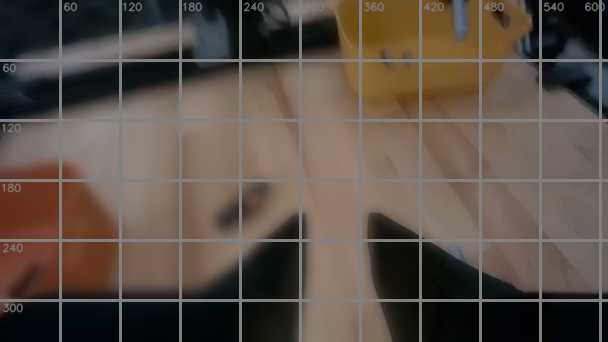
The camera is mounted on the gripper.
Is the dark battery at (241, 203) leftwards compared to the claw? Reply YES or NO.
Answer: YES
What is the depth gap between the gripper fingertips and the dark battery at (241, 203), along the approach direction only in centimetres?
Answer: around 17.4 centimetres
